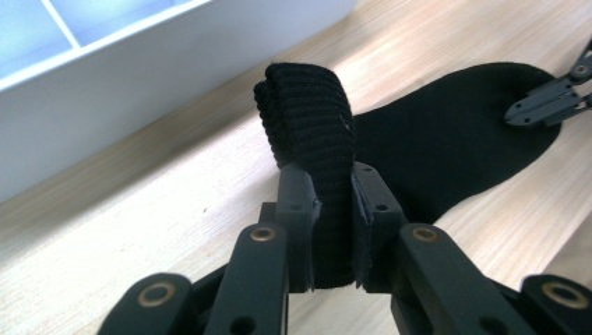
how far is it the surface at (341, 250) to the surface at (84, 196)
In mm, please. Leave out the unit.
139

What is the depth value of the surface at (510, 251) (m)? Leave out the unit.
0.198

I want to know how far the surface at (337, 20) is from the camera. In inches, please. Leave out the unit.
8.4

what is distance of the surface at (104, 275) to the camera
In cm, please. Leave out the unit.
14.8

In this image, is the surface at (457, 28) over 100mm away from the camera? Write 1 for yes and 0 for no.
1

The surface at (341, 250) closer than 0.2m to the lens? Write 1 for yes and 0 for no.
1

